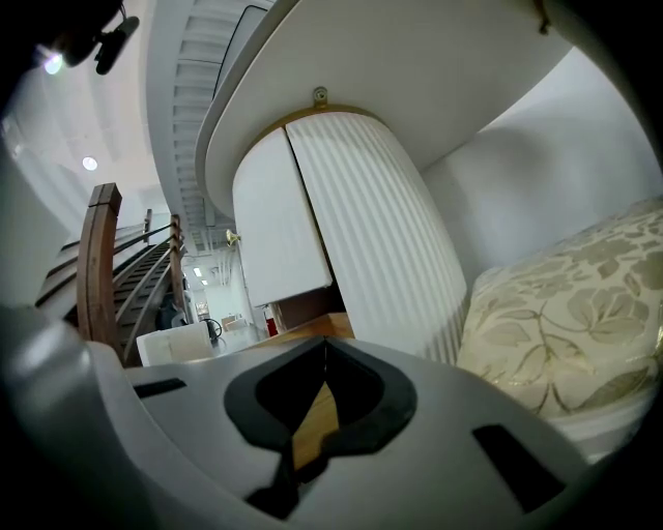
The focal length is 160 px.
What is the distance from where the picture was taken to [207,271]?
326.4 cm

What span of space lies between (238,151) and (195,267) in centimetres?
437.4

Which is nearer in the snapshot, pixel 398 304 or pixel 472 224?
pixel 398 304

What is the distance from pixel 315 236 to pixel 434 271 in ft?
0.428

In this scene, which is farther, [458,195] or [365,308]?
[458,195]

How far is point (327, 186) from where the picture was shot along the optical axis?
0.512 ft

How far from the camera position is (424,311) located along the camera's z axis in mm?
138

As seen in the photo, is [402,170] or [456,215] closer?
[402,170]

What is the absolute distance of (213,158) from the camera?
204 mm

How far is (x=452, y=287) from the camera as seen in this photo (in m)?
0.154

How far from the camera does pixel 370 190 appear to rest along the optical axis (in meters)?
0.155

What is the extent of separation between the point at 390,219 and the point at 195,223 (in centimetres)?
422.5

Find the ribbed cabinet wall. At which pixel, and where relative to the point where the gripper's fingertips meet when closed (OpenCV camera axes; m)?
(373, 237), offset (0.049, -0.077, 0.041)

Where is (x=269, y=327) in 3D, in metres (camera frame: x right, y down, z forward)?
(-0.711, 0.787, 1.735)

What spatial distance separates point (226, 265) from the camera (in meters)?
3.399

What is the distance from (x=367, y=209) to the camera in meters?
0.152

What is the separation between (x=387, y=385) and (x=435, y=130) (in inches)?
18.09

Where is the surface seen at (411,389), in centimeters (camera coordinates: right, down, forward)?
(3.1, 4.7, 4.5)
